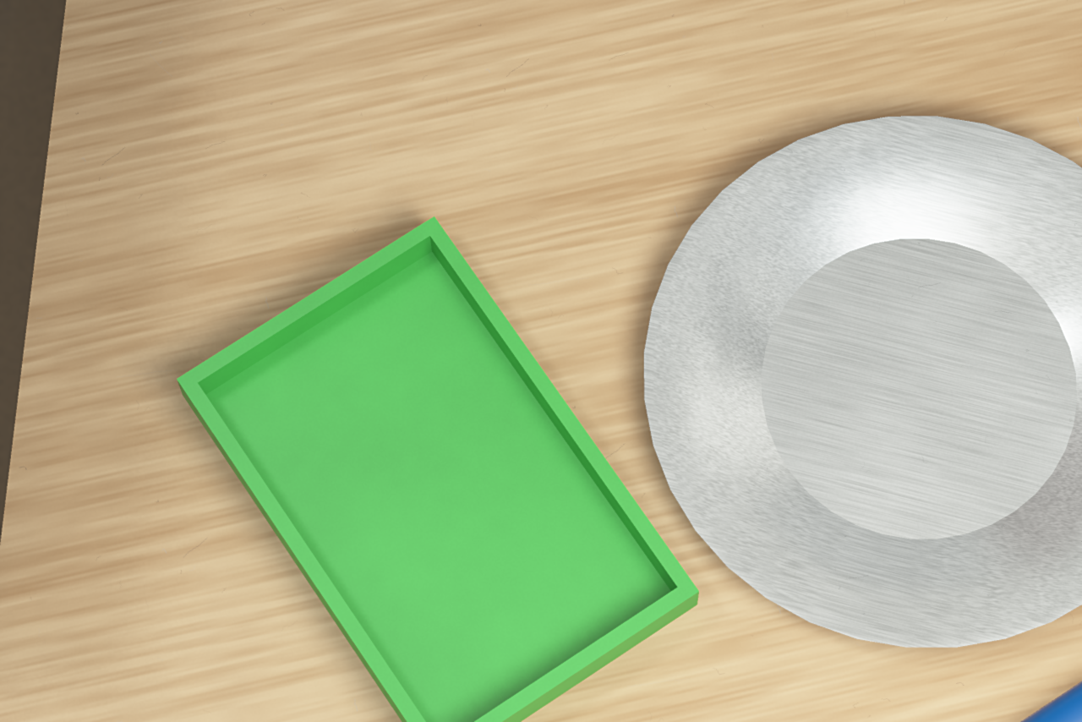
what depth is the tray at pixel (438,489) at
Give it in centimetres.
133
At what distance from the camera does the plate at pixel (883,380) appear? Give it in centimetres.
134
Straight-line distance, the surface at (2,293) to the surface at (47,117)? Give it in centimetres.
10
